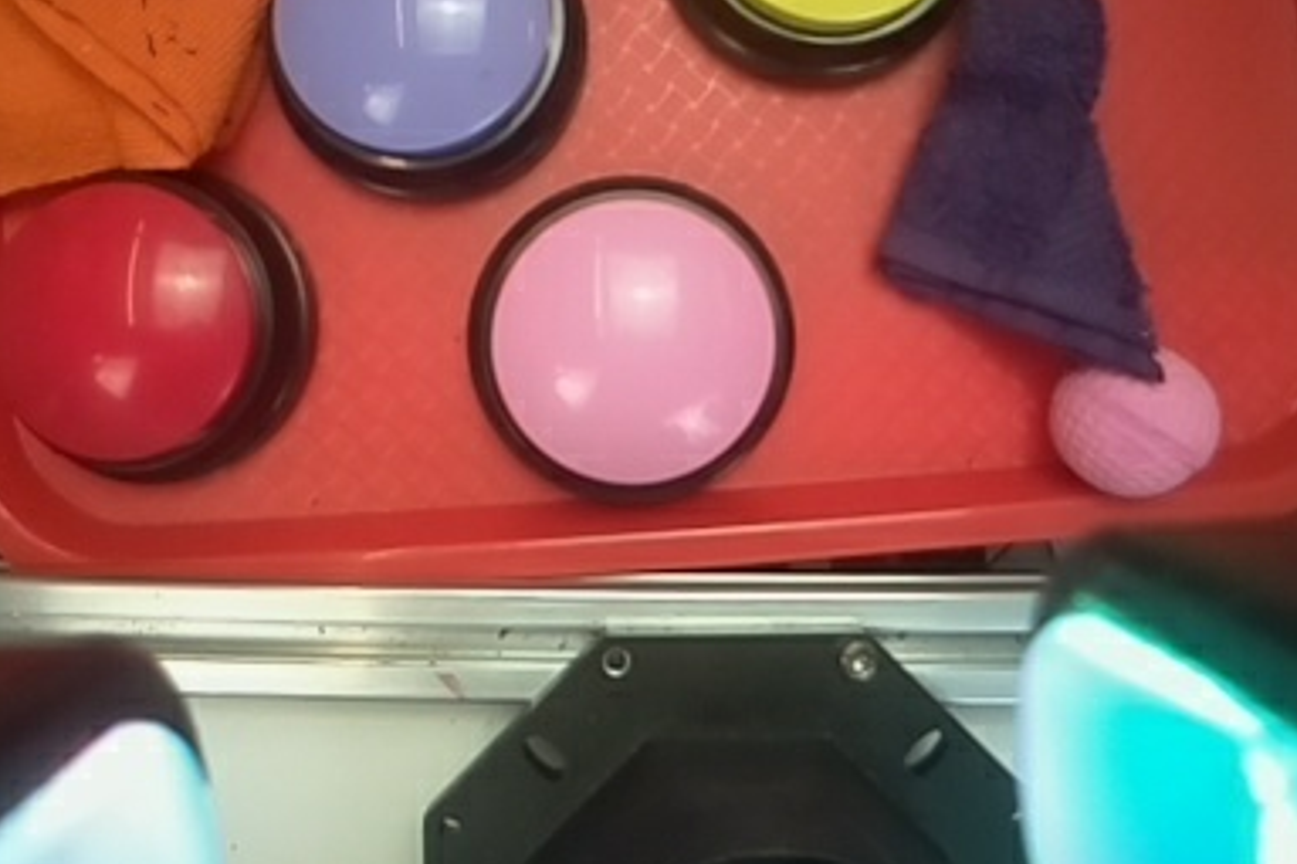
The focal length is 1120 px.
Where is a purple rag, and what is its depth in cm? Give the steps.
Location: (1007, 225)
Edge pixels: (899, 202), (1106, 168)
Size in the image = sqrt((1106 - 899)**2 + (202 - 168)**2) = 210 px
Real size ~ 5.3 cm
Distance from the camera = focal length * real size / size in the image = 1120 * 5.3 / 210 = 28.3 cm
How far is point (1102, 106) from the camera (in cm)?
31.3
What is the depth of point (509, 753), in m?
0.268
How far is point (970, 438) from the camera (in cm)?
30.7
